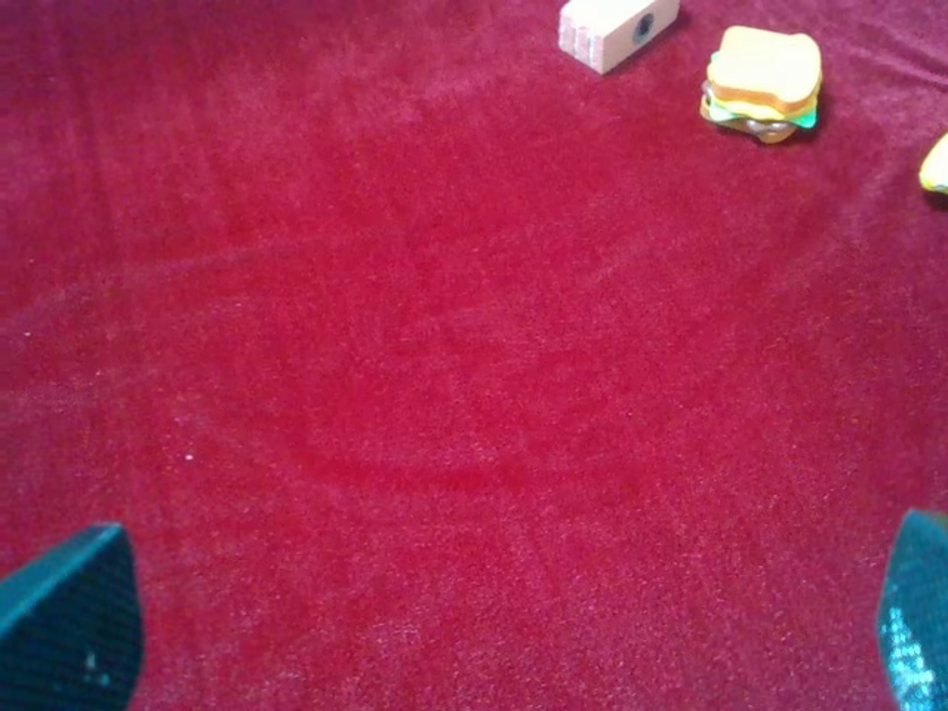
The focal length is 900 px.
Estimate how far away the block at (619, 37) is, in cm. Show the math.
Real size: about 5.5 cm
Edges: (559, 37), (655, 37)
Size in pixels = 655 - 559 = 96 px
Distance = focal length * real size / size in pixels = 900 * 5.5 / 96 = 51.6 cm
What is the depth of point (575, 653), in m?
0.349
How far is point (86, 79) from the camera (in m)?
0.518
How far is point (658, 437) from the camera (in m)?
0.393
